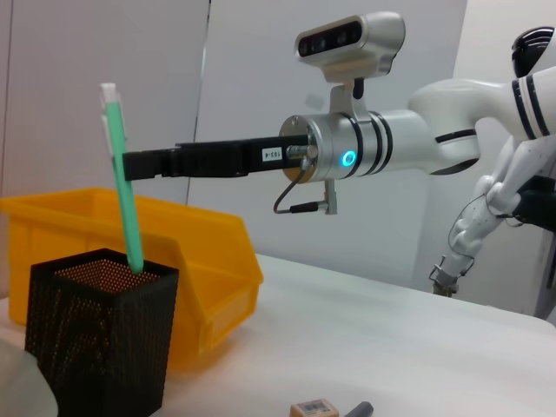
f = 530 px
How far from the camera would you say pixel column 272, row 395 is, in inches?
Its depth is about 17.6 in.
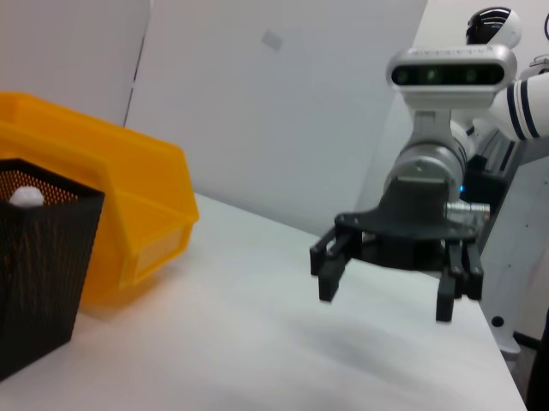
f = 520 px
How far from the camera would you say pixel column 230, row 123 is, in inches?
Its depth is about 32.7 in.
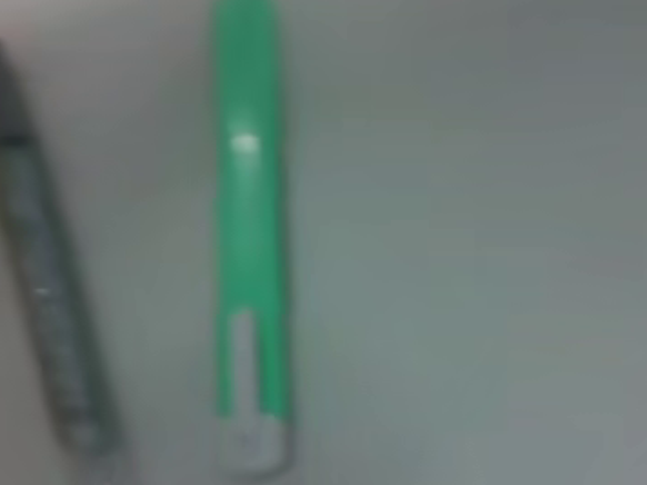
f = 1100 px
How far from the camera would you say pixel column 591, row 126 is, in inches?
Its depth is about 10.6 in.
